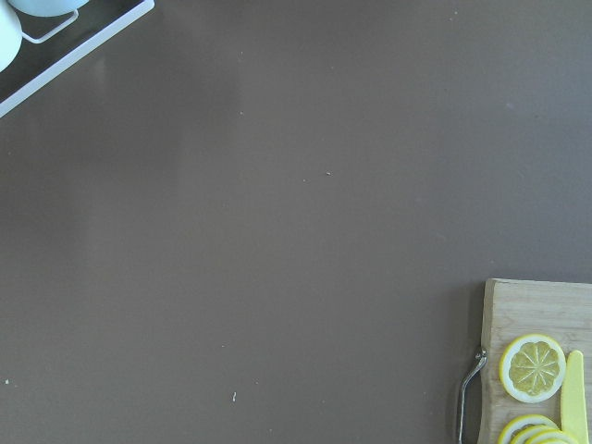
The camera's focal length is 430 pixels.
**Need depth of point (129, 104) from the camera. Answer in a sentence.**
The range from the camera to point (129, 104) is 14.2 in.

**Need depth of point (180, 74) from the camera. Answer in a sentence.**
The range from the camera to point (180, 74) is 14.3 in.

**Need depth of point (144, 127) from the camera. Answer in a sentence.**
The range from the camera to point (144, 127) is 14.2 in.

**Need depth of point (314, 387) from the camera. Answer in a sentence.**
The range from the camera to point (314, 387) is 14.5 in.

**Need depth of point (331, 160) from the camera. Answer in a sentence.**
The range from the camera to point (331, 160) is 14.6 in.

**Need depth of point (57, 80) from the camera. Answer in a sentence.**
The range from the camera to point (57, 80) is 14.0 in.

